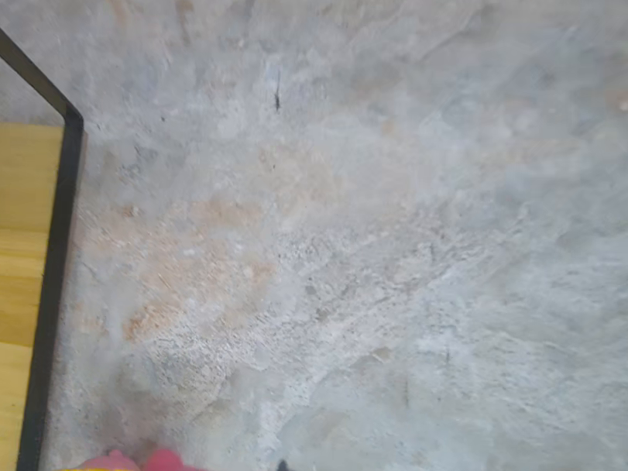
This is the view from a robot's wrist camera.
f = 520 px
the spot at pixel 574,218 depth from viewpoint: 31.3 centimeters
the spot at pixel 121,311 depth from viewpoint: 28.0 centimeters
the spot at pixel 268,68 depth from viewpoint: 30.6 centimeters
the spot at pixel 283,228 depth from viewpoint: 29.6 centimeters
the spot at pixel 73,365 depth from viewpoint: 27.3 centimeters
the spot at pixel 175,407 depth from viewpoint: 27.8 centimeters
